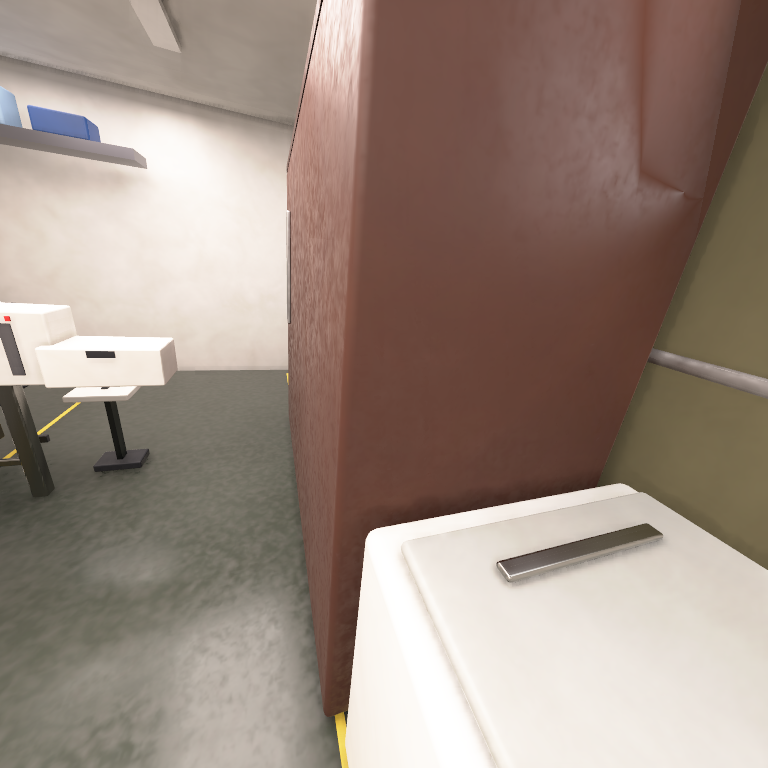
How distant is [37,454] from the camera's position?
1.678 metres

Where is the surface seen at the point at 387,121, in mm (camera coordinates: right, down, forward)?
(5, -396, 473)

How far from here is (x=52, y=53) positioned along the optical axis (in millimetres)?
2400

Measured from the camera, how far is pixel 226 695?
3.417ft

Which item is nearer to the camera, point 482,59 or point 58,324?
point 482,59

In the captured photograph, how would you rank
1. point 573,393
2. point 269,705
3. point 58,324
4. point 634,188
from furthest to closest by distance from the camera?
point 58,324
point 269,705
point 573,393
point 634,188

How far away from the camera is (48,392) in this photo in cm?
289.6

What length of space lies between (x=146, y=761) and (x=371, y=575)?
98.1 centimetres

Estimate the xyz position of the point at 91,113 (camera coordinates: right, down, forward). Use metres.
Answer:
(-2.580, -2.386, 2.767)

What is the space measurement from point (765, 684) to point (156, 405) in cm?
357.5

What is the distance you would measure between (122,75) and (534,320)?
3985 millimetres

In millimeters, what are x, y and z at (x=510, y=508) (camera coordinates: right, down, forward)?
(314, 309, 778)

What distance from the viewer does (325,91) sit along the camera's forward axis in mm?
712

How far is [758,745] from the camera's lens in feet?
1.248

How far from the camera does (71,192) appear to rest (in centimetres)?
290.4

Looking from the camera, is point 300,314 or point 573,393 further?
point 300,314

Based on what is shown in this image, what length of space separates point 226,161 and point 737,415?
4.159 meters

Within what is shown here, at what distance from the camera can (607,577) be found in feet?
1.912

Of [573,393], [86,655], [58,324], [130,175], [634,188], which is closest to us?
[634,188]

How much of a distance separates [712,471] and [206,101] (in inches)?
170.67

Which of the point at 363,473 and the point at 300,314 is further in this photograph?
the point at 300,314

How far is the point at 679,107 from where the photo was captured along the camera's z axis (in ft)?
2.042

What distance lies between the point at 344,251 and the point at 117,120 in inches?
153.26
